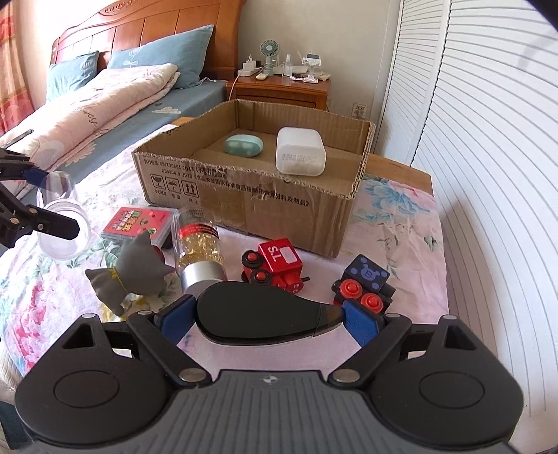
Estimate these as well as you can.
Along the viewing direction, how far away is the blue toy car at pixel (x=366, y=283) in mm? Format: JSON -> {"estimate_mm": 207}
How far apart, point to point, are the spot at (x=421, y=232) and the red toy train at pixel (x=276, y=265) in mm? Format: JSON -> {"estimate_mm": 202}
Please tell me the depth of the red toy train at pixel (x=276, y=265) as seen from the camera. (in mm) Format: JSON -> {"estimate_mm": 219}
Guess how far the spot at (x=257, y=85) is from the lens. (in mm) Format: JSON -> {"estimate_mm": 1029}
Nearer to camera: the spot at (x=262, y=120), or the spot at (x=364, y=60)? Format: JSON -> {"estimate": "spot at (x=262, y=120)"}
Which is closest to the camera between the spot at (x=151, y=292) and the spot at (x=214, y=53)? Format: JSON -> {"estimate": "spot at (x=151, y=292)"}
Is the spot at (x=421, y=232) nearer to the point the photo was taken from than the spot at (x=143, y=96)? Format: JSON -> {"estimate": true}
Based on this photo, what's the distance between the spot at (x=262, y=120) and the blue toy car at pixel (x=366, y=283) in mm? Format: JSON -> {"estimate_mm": 353}
